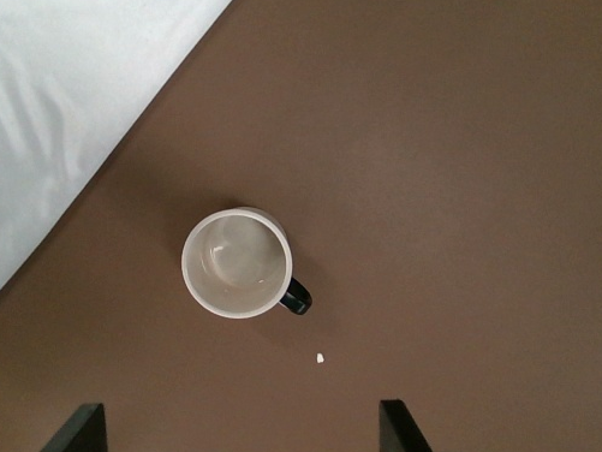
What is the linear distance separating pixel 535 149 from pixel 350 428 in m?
0.345

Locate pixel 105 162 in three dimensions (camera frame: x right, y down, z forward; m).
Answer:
(-0.200, -0.065, 0.466)

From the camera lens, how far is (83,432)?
12.7 centimetres

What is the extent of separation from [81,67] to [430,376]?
479mm

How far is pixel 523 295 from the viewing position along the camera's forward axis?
0.486 metres

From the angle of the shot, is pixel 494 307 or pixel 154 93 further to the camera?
pixel 494 307

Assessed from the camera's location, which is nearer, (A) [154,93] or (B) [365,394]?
(A) [154,93]

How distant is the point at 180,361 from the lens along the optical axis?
1.609 ft

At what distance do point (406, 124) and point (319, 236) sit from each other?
14.0 centimetres

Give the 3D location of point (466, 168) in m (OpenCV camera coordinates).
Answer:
(0.164, -0.056, 0.471)

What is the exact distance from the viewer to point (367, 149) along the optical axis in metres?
0.468

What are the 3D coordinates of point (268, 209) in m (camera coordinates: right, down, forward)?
(-0.033, -0.016, 0.474)

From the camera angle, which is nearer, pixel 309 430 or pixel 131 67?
pixel 131 67

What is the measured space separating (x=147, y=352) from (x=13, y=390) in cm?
16.0

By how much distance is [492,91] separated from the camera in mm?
464

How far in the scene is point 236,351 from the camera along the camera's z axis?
0.490m

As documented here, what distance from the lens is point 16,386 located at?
19.34 inches

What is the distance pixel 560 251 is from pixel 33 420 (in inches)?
23.41

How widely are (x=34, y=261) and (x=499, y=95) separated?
50.3cm

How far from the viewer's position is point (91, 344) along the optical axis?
0.487m

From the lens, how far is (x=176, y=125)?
0.463 metres
